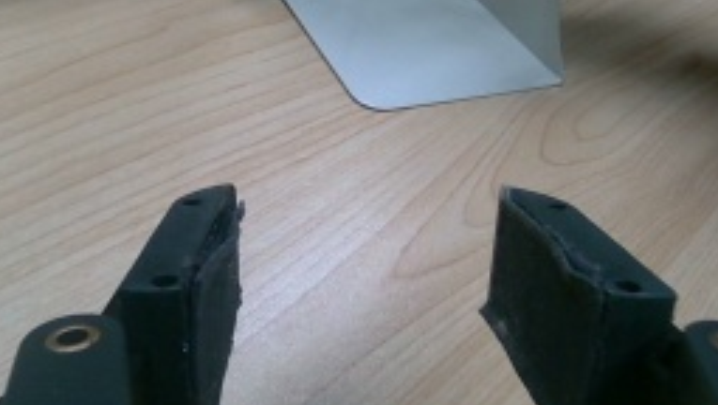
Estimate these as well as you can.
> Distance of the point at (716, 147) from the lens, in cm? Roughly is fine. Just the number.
23
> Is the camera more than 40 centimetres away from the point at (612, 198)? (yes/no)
No.
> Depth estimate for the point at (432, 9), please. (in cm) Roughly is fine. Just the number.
26
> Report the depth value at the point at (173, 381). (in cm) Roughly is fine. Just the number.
7
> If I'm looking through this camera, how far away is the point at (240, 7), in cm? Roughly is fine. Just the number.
24
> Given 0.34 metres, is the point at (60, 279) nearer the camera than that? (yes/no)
Yes.
